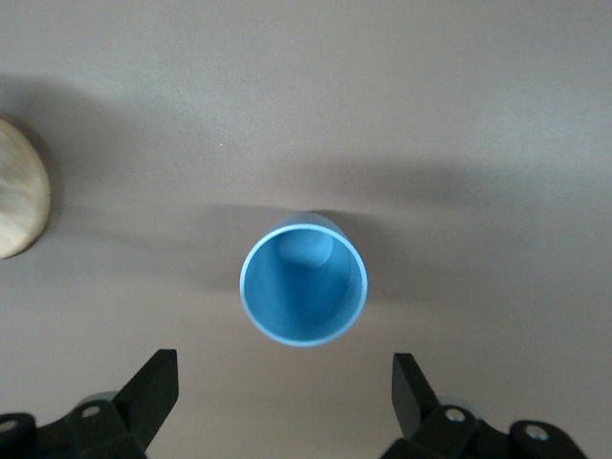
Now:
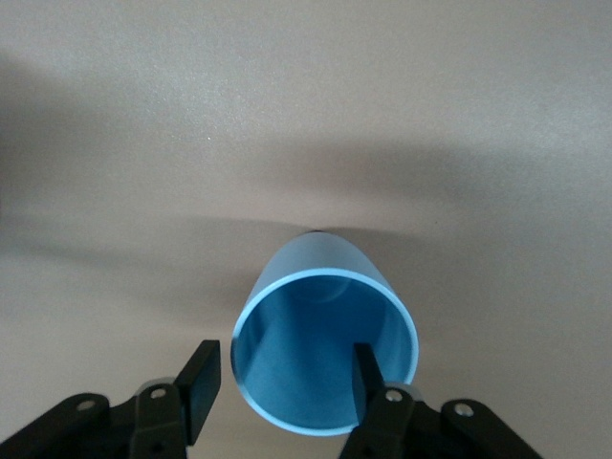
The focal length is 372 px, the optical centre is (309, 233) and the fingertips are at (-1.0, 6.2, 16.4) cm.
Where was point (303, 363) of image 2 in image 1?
[293, 306]
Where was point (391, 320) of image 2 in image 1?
[353, 276]
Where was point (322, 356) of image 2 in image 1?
[305, 301]
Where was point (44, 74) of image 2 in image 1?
[100, 100]
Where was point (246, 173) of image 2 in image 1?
[250, 170]
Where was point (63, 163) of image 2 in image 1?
[111, 165]
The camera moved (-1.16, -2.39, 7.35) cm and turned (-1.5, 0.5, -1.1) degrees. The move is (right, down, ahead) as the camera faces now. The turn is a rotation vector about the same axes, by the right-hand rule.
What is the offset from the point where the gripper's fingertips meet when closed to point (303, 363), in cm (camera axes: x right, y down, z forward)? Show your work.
Match in image 1: (293, 306)
Lens distortion: small
Without the rotation = (293, 306) rotated by (1.5, -0.5, 1.1) degrees = (289, 296)
Disparity in y = 296 - 363 = -67 px
Pixels from centre = 296 - 233 = 63 px
Depth = (focal length * move down - pixels from centre * move ahead) / disparity = (372 * (-2.39) - 63 * 7.35) / (-67) = (-889.08 - 463.05) / (-67) = -1352.13 / (-67) = 20.2 cm
Right of the camera = (x - centre x) * depth / focal length = (303 - 309) * 20.2 / 372 = -0.3 cm
Down from the camera = (y - centre y) * depth / focal length = (363 - 233) * 20.2 / 372 = 7.1 cm
Offset = (right, down, depth) - fingertips = (-0.3, 7.1, 20.2) - (-1.0, 6.2, 16.4) = (0.7, 0.9, 3.8) cm
Would the fingertips close on that exact spot? no
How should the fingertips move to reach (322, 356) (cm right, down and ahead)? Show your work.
Match in image 1: (305, 301)
Lens distortion: small
Without the rotation = (305, 301) rotated by (1.5, -0.5, 1.1) degrees = (301, 291)
Disparity in y = 291 - 356 = -65 px
Pixels from centre = 291 - 233 = 58 px
Depth = (focal length * move down - pixels from centre * move ahead) / disparity = (372 * (-2.39) - 58 * 7.35) / (-65) = (-889.08 - 426.3) / (-65) = -1315.38 / (-65) = 20.2 cm
Right of the camera = (x - centre x) * depth / focal length = (322 - 309) * 20.2 / 372 = 0.7 cm
Down from the camera = (y - centre y) * depth / focal length = (356 - 233) * 20.2 / 372 = 6.7 cm
Offset = (right, down, depth) - fingertips = (0.7, 6.7, 20.2) - (-1.0, 6.2, 16.4) = (1.7, 0.5, 3.8) cm
Would the fingertips close on that exact spot? no
